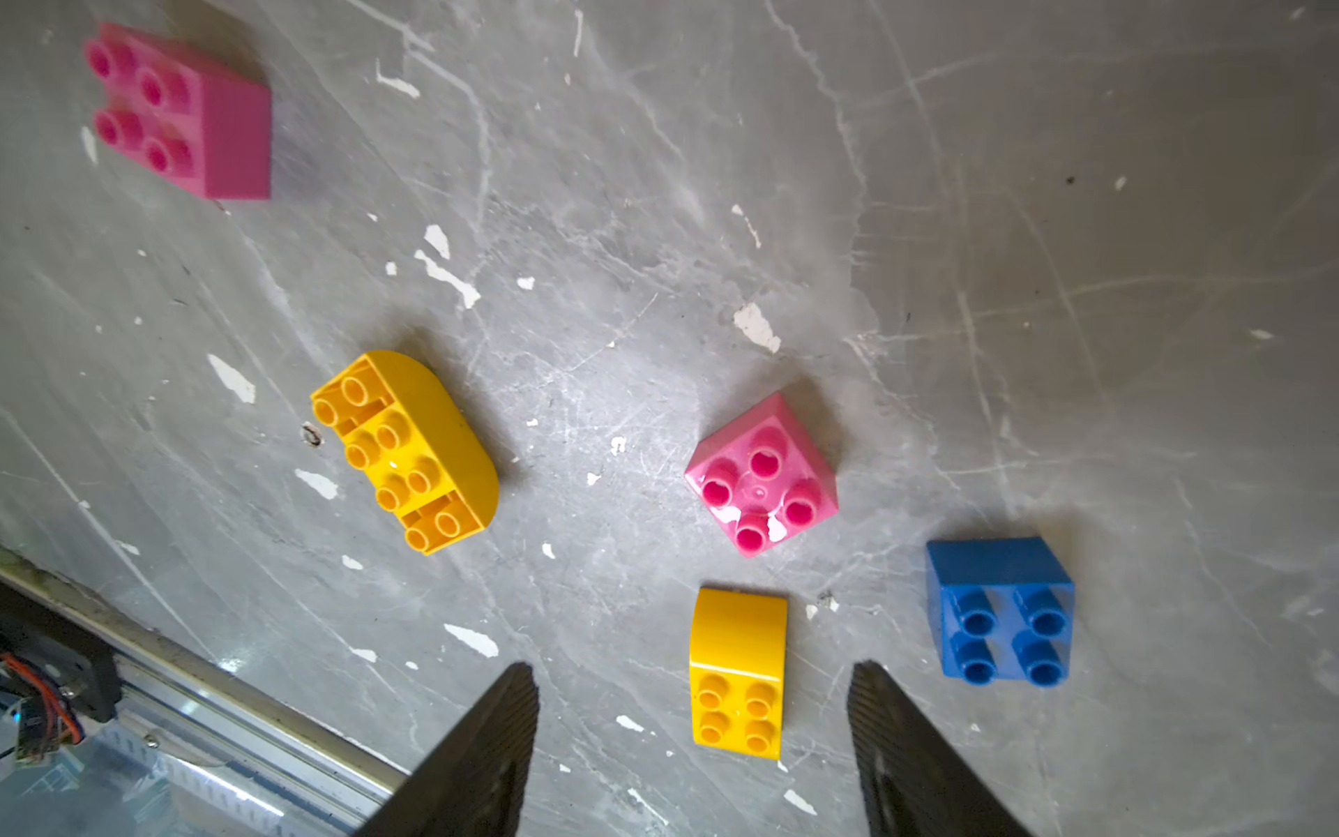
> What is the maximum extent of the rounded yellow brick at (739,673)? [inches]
Around 2.2 inches.
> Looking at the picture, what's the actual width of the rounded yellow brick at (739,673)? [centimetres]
Around 3.2 centimetres.
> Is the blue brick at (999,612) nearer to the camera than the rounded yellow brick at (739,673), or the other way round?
The blue brick.
